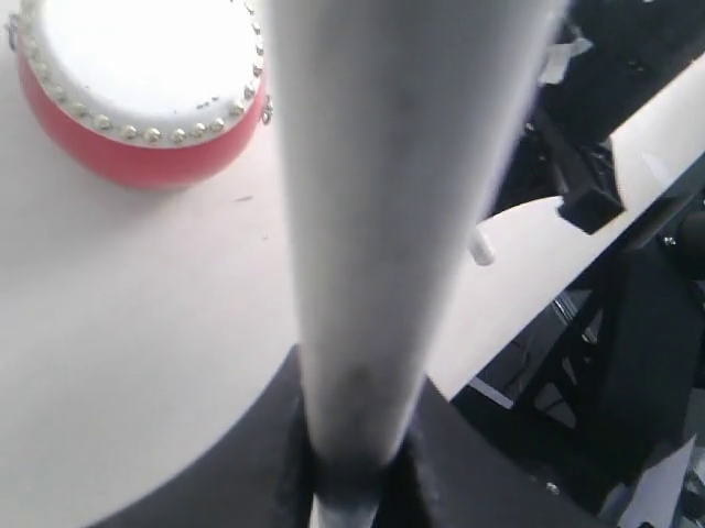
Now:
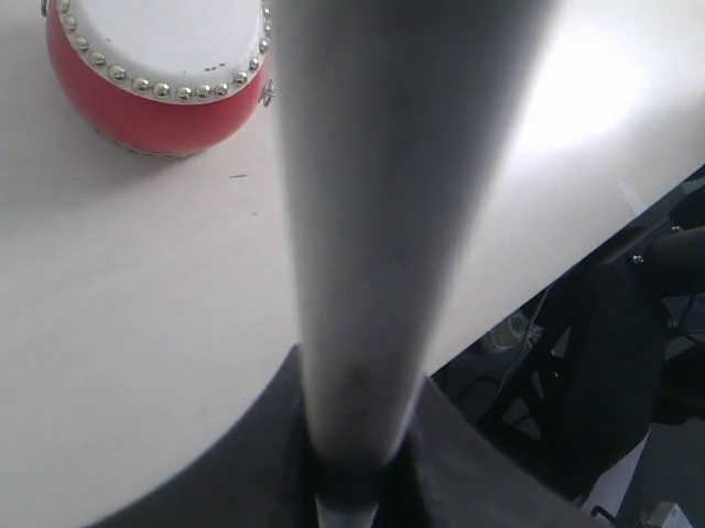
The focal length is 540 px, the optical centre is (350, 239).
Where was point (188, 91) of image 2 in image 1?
[182, 133]
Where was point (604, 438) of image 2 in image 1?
[641, 426]
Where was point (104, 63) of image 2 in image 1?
[86, 113]
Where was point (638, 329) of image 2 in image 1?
[672, 313]
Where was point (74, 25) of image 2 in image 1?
[47, 73]
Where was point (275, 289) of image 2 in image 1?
[293, 317]
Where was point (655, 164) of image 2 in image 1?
[681, 132]
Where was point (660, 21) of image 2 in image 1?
out of view
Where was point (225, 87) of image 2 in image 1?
[221, 122]
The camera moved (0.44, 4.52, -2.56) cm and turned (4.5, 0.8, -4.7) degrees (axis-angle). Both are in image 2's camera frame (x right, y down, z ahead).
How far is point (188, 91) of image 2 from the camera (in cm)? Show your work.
Same point in image 1: (182, 133)
Lens distortion: small
With the camera's turn undone = (182, 133) rotated by (-4.5, -0.8, 4.7) degrees = (183, 163)
Shift in y = 163 - 91 = 72 px
Pixels from centre = 163 - 239 = -76 px
Depth = (focal length * move down - pixels from centre * move ahead) / shift = (540 * 4.52 - (-76) * (-2.56)) / 72 = (2440.8 - 194.56) / 72 = 2246.24 / 72 = 31.2 cm
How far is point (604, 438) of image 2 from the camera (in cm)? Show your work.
Same point in image 1: (641, 426)
Lens distortion: small
With the camera's turn undone = (641, 426) rotated by (-4.5, -0.8, 4.7) degrees = (622, 497)
Shift in y = 497 - 438 = 59 px
Pixels from centre = 497 - 239 = 258 px
Depth = (focal length * move down - pixels from centre * move ahead) / shift = (540 * 4.52 - 258 * (-2.56)) / 59 = (2440.8 - (-660.48)) / 59 = 3101.28 / 59 = 52.6 cm
